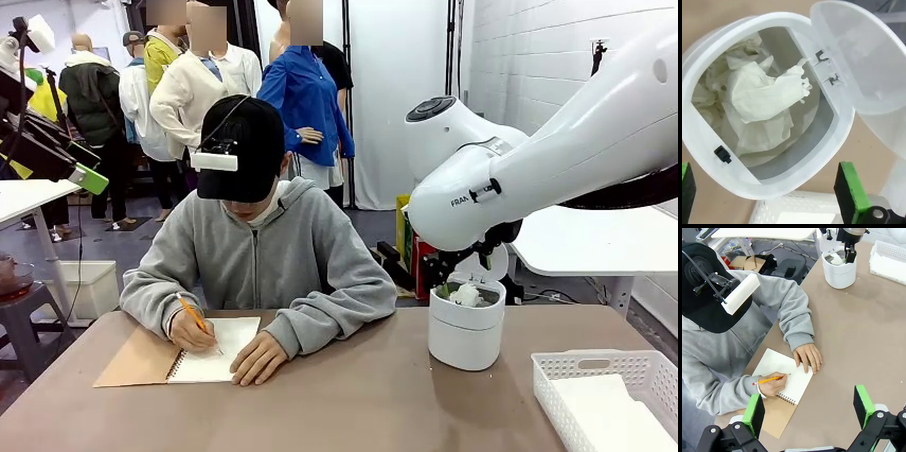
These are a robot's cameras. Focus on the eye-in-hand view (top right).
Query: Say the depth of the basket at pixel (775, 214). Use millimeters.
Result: That's 345 mm.
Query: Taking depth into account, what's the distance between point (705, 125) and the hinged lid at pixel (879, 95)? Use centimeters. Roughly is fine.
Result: Best guess: 11 cm.
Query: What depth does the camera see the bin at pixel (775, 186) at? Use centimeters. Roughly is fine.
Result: Approximately 20 cm.
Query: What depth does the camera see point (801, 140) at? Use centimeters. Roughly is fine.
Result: 23 cm from the camera.
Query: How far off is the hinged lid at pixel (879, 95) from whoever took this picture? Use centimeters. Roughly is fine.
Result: Somewhere near 13 cm.
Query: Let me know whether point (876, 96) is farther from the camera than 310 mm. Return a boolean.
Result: False
